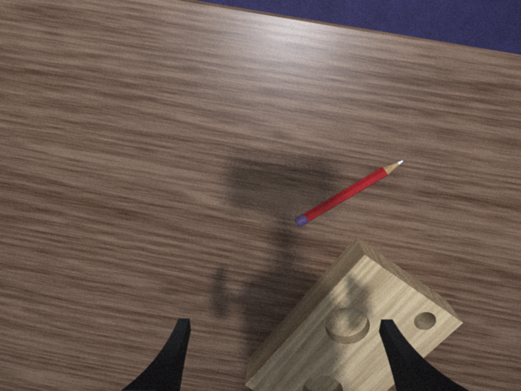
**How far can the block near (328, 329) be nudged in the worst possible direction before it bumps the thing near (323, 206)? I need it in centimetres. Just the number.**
3.2

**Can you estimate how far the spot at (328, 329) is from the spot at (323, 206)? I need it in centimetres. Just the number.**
9.9

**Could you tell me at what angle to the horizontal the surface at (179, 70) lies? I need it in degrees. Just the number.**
0

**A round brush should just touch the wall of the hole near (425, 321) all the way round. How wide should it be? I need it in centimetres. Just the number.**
1.6

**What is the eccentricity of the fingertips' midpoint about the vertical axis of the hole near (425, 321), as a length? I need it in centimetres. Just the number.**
12.5

